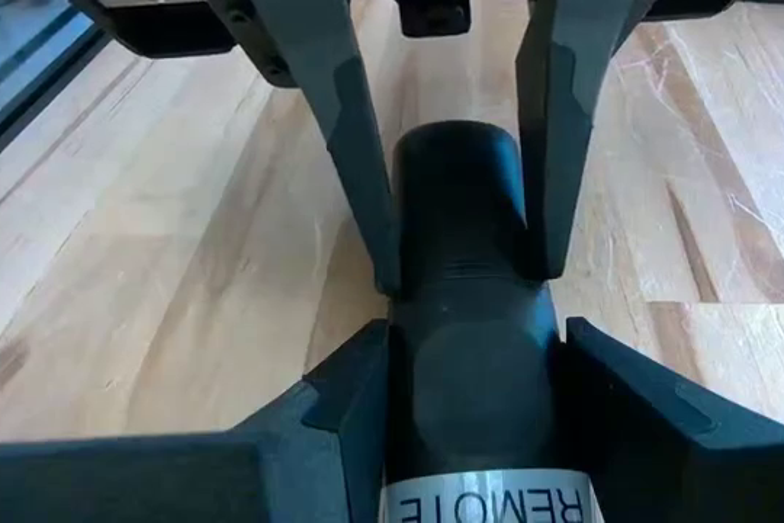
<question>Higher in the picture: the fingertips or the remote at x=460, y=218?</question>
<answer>the remote at x=460, y=218</answer>
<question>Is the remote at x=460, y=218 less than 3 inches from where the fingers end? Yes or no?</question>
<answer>yes</answer>
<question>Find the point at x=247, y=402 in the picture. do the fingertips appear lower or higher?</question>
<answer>higher</answer>
